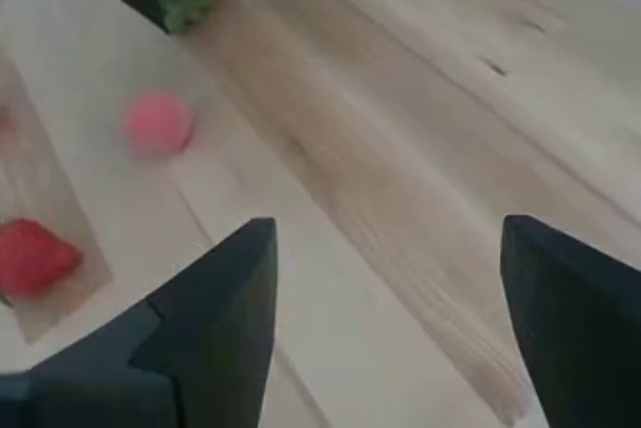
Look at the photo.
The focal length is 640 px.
What is the two-direction offset between the gripper axis and the strawberry @ (18, 260)?
Answer: left: 143mm and down: 89mm
So how far away from us is the strawberry @ (18, 260) in this picture?
Answer: about 267mm
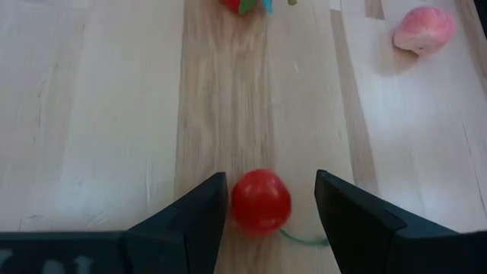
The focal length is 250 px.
So how far away from us is the red tomato @ (261, 197) in this picture?
Answer: about 96mm
